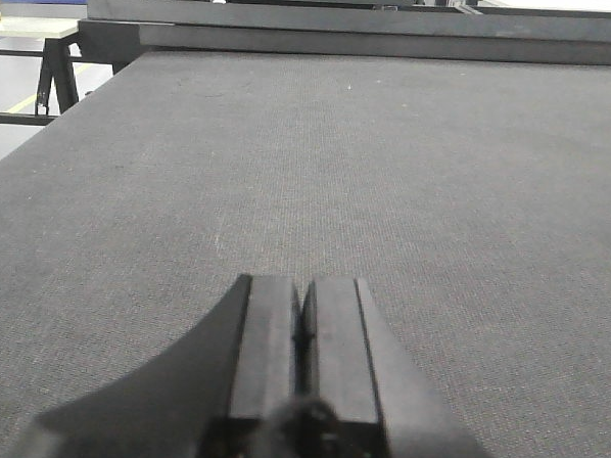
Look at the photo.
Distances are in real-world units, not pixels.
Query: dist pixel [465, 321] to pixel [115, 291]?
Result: Close to 8.3 in.
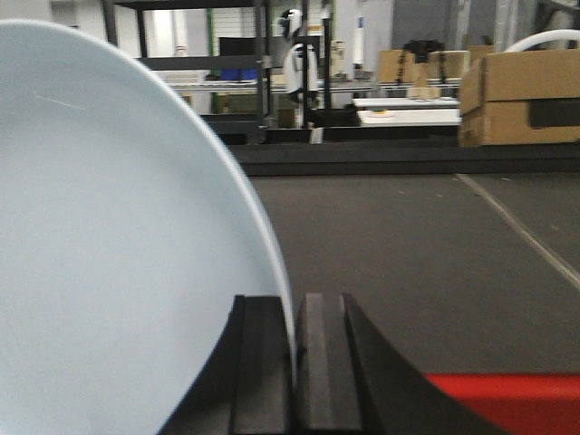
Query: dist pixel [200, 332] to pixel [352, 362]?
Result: Close to 2.8 in.
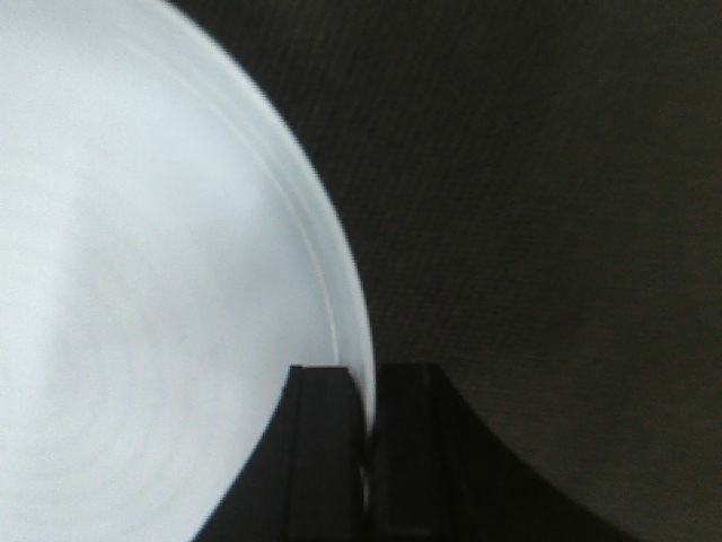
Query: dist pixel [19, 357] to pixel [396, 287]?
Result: Close to 3.5 in.
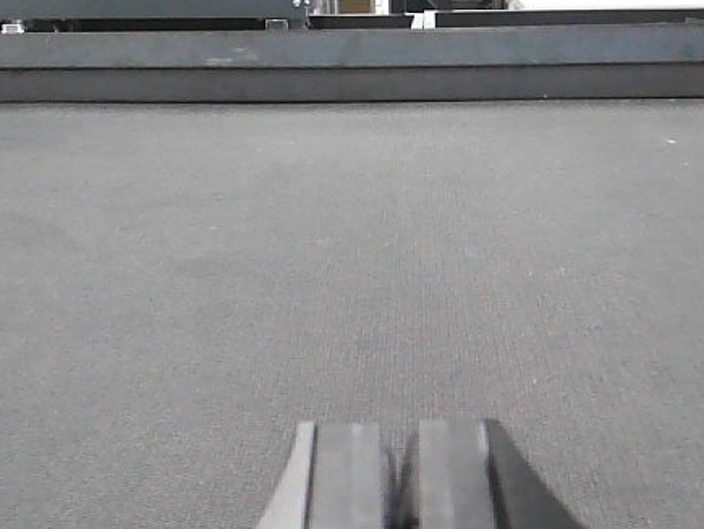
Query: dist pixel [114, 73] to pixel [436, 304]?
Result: Close to 23.9 in.
